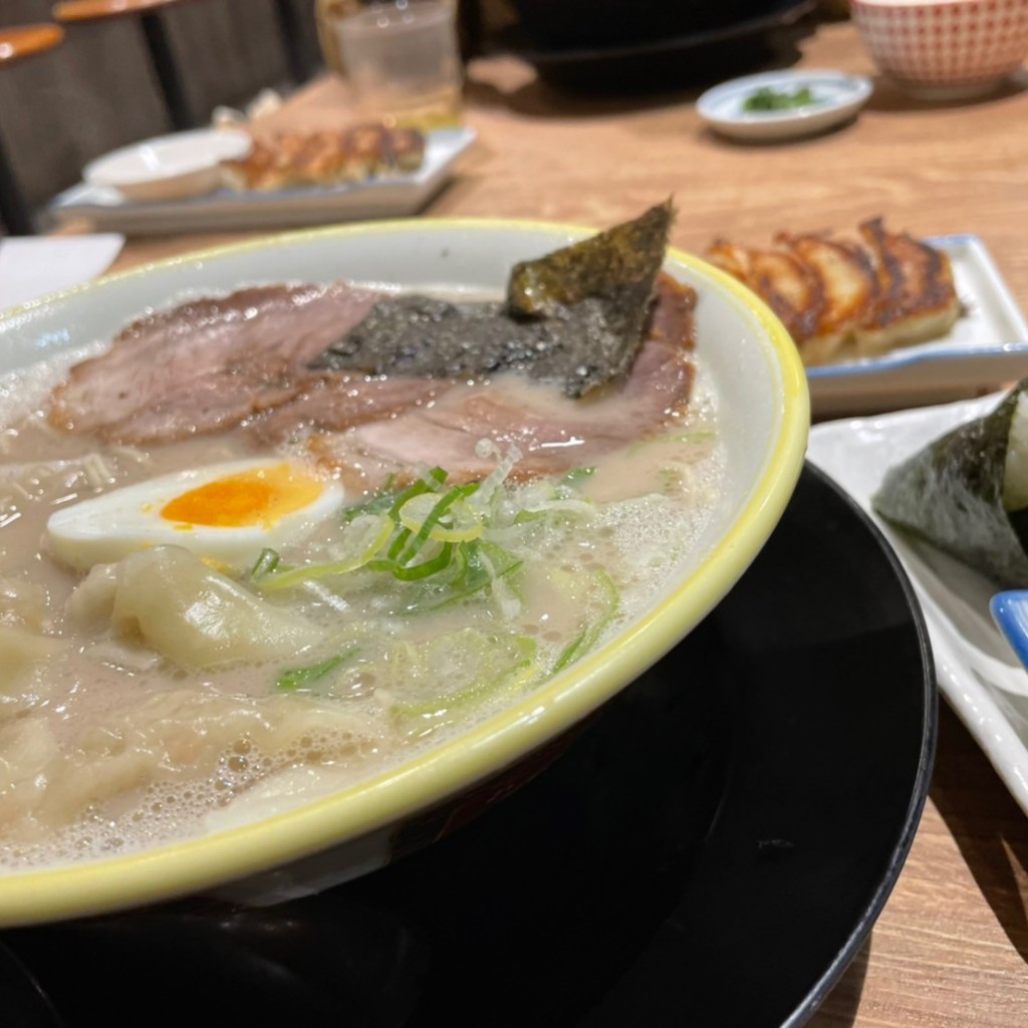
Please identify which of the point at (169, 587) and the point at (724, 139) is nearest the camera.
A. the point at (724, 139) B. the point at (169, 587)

B

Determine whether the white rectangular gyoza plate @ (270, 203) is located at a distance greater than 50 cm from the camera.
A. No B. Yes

B

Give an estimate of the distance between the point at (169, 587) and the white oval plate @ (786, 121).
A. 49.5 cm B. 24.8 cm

A

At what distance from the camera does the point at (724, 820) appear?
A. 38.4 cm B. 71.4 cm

A

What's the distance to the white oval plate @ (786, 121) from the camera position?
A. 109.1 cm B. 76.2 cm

B

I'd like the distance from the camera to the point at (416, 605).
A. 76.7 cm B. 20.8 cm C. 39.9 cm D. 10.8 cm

C

